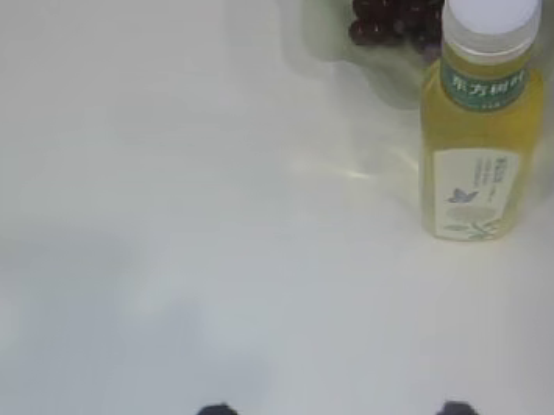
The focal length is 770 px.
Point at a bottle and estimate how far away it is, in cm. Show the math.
Position in the image: (482, 94)
Opposite edges: (422, 99), (542, 101)
Apparent span = sqrt((542 - 422)^2 + (101 - 99)^2) = 120 px
True span: about 5.8 cm
Depth = focal length * true span / apparent span = 770 * 5.8 / 120 = 37.2 cm
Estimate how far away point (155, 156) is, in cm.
54.8
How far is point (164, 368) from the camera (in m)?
0.490
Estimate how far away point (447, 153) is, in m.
0.390
